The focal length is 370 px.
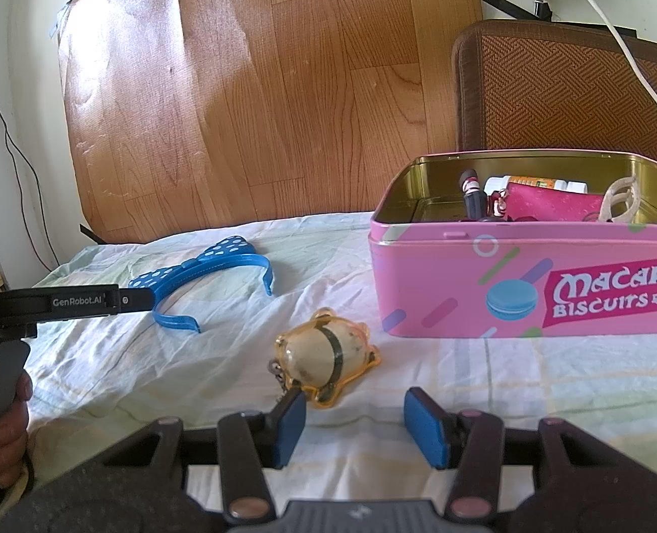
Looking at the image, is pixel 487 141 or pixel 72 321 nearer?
pixel 72 321

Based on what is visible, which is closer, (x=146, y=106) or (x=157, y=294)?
(x=157, y=294)

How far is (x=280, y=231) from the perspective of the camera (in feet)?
1.60

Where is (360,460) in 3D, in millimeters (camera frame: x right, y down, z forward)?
(12, 79, 138)

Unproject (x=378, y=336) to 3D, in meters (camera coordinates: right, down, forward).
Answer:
(0.030, 0.043, 0.226)

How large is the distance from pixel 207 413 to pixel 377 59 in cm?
44.2

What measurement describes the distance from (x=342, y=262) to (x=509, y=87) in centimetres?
30.3

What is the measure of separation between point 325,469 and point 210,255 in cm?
31.6

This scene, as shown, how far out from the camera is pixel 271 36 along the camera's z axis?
438mm

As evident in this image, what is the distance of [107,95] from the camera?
1.783ft

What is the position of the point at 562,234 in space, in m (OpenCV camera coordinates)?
(0.117, -0.019, 0.163)

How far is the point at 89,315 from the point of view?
0.20m

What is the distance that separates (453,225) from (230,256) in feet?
0.90

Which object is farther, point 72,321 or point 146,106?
point 146,106

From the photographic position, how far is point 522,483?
0.326ft

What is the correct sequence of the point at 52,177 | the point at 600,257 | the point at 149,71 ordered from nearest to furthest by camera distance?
1. the point at 600,257
2. the point at 149,71
3. the point at 52,177

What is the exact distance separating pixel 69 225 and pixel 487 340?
33.74 inches

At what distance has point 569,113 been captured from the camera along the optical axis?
14.68 inches

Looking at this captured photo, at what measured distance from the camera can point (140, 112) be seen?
0.54 meters

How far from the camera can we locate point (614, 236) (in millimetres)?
152

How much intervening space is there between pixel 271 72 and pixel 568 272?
1.465 feet

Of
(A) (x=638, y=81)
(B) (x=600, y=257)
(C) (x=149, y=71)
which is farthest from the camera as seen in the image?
(C) (x=149, y=71)

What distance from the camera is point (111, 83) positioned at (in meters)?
0.53
